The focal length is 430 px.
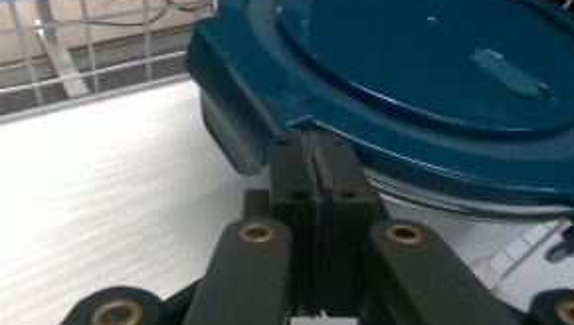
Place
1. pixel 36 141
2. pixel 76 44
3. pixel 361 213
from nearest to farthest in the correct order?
pixel 361 213 < pixel 36 141 < pixel 76 44

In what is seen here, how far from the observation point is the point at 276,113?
0.344 feet

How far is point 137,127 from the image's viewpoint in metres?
0.187

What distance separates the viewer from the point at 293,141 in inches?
4.02

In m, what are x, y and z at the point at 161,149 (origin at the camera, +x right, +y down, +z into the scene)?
(-0.053, -0.005, 0.181)

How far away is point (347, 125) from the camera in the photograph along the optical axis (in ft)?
0.345

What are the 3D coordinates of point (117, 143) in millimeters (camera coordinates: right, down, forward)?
(-71, -8, 179)

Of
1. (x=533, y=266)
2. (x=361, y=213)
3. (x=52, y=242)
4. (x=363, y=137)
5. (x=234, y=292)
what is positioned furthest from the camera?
(x=533, y=266)

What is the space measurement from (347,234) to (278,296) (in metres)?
0.026

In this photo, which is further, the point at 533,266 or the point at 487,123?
the point at 533,266

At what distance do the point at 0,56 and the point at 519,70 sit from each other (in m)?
1.723

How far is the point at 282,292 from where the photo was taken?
0.201ft

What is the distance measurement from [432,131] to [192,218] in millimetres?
93

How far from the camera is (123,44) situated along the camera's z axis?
5.436 feet

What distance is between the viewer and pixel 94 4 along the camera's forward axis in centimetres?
178.2

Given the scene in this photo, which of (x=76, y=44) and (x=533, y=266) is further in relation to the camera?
(x=76, y=44)

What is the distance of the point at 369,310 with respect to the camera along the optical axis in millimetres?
79

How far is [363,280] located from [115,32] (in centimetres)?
184.0

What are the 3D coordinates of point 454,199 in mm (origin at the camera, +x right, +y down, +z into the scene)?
(39, 9, 100)

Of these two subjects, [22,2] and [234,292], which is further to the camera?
[22,2]

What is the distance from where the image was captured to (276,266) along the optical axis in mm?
66

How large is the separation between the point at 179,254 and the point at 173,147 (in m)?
0.052
